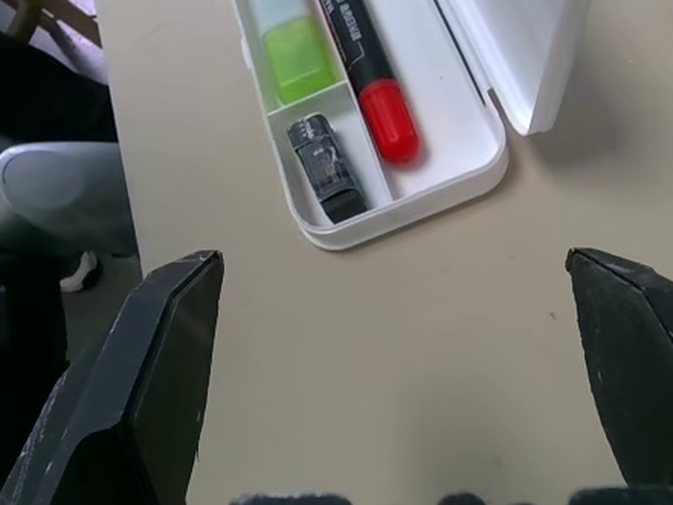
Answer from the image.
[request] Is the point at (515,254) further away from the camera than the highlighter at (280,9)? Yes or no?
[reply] No
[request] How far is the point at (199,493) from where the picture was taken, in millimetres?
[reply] 217 millimetres
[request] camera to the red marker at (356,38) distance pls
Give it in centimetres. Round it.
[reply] 25 centimetres
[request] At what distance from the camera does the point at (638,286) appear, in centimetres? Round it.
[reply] 10 centimetres
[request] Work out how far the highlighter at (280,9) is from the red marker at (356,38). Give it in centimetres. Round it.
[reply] 5 centimetres
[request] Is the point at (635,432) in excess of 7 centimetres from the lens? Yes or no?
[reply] Yes
